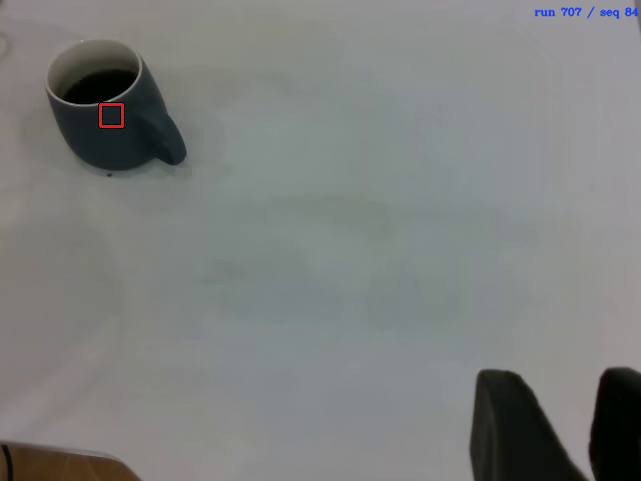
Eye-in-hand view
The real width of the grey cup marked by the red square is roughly 96 mm.
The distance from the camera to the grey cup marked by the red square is 521 mm.
